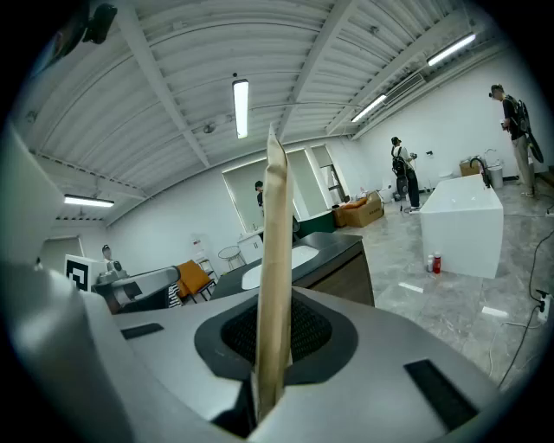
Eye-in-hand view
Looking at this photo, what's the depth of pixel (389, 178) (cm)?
351.7cm

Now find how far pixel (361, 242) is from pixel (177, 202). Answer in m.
3.880m

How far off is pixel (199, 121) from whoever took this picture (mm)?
1694mm

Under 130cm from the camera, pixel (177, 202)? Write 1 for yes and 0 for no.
0

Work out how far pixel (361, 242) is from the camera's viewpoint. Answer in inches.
23.3in

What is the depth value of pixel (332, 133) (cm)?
372.5cm

